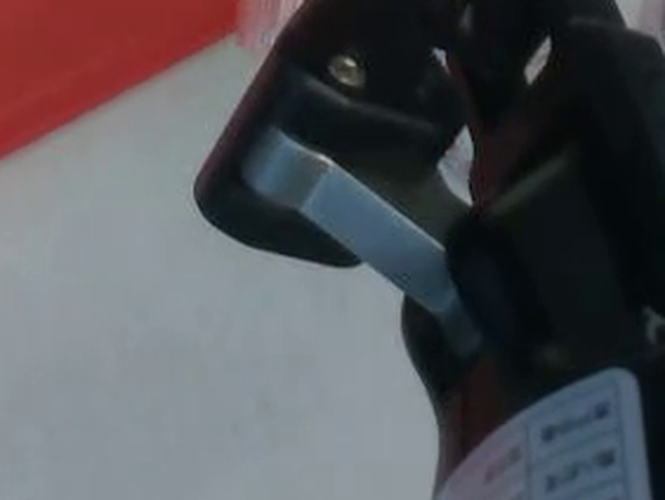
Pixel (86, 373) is 0 centimeters above the work surface.
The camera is 49 centimeters above the work surface.
